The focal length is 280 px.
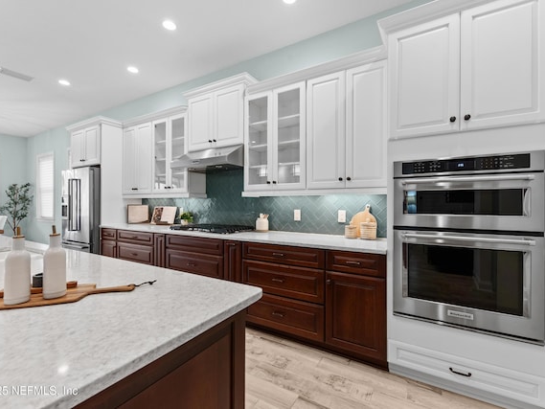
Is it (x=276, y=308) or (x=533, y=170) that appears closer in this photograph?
(x=533, y=170)

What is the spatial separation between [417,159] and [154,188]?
345cm

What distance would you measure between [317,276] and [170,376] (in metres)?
1.68

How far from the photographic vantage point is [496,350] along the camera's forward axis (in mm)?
1651

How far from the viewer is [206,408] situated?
2.75 ft

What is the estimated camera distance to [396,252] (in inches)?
76.8

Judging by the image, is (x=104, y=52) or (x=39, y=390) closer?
(x=39, y=390)

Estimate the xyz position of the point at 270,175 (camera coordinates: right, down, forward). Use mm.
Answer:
(-15, -303, 2902)

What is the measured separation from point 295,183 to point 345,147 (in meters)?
0.59

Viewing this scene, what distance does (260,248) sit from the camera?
8.42ft

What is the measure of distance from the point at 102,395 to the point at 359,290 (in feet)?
6.06

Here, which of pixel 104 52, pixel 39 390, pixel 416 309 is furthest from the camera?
pixel 104 52

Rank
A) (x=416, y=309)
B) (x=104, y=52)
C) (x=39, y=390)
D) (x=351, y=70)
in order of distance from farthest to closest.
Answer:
(x=104, y=52) > (x=351, y=70) > (x=416, y=309) > (x=39, y=390)

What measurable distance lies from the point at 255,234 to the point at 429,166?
1768 millimetres

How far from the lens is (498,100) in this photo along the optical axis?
1661mm

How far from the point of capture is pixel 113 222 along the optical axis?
4287 mm

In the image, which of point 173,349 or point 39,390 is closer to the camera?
point 39,390

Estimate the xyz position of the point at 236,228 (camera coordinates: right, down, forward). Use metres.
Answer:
(-0.41, 0.28, 3.19)

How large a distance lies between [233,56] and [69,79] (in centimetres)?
254

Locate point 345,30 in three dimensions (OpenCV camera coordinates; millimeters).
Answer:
(755, -1798, 2824)

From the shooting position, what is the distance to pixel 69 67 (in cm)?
372

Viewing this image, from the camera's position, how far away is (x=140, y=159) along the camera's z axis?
4.20 metres

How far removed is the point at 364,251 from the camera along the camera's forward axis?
2066 mm
